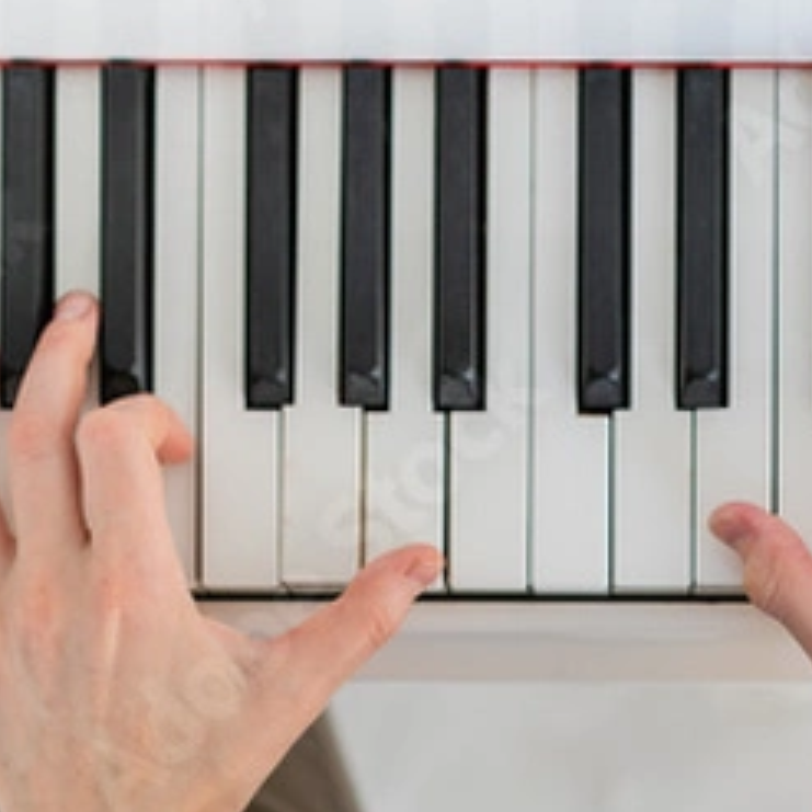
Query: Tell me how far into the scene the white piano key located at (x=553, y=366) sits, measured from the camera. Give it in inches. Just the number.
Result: 22.9
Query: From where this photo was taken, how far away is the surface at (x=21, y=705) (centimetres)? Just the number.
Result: 58.3
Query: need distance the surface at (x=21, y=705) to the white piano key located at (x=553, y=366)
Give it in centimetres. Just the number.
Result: 17.9
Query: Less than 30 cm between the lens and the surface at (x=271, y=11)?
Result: no
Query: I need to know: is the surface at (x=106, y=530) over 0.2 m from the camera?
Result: yes
